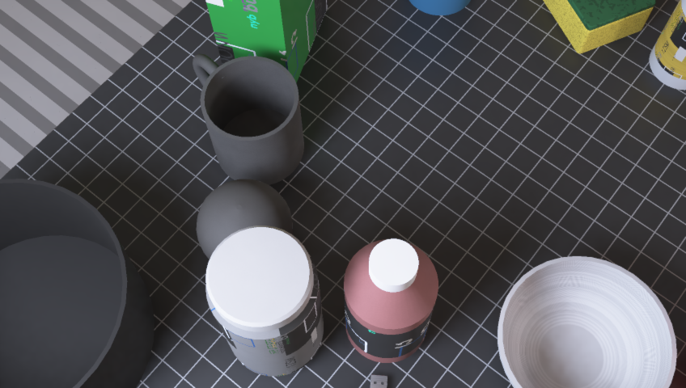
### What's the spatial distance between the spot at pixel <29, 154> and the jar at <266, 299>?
299 mm

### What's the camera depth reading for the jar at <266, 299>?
507 mm

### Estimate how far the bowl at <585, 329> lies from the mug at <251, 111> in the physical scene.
315 mm

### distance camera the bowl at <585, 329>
625 mm

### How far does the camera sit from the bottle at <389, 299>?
524 mm

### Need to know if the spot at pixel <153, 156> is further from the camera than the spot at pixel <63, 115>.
no

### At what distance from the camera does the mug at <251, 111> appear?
705 mm

